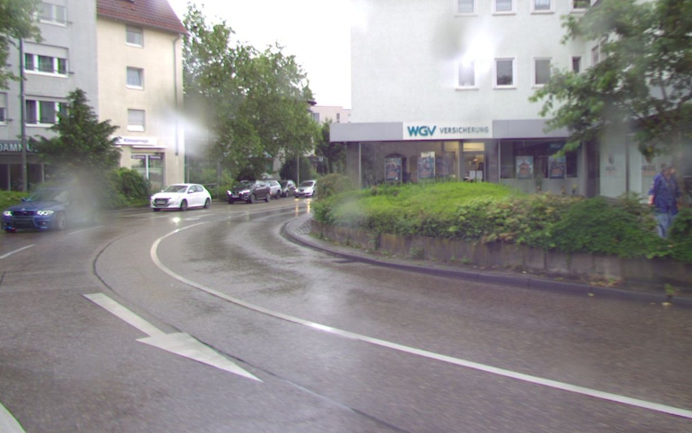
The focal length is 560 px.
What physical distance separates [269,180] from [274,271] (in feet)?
180

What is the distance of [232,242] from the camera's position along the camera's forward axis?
57.0 feet

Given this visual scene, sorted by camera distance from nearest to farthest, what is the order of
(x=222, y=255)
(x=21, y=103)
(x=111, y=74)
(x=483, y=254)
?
1. (x=483, y=254)
2. (x=222, y=255)
3. (x=21, y=103)
4. (x=111, y=74)

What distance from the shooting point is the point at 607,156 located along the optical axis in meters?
18.3

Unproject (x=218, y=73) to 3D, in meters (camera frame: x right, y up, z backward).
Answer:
(-10.85, 11.93, -49.20)

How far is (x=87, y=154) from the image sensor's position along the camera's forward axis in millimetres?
28769

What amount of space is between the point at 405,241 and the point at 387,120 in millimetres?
10828

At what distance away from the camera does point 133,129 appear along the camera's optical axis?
37.7 m

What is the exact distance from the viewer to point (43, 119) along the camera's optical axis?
3150 cm

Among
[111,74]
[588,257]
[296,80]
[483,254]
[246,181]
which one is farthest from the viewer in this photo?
[246,181]

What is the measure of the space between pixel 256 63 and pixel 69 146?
23.3m

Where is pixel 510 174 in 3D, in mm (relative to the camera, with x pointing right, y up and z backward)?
(6898, 1690, -23124)

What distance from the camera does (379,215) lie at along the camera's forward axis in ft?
41.0

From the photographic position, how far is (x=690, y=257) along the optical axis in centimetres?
688

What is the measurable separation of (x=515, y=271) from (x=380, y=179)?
43.9 feet

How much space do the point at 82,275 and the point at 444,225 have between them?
6.64m

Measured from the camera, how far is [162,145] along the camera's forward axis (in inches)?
1542

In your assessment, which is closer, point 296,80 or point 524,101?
point 524,101

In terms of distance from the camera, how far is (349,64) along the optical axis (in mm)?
21538

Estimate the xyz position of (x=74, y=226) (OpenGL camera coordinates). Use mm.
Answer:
(-9504, -295, -21186)

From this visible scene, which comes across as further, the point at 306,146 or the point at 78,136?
the point at 306,146

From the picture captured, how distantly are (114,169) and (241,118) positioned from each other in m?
20.3

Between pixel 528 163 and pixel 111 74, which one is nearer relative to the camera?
pixel 528 163
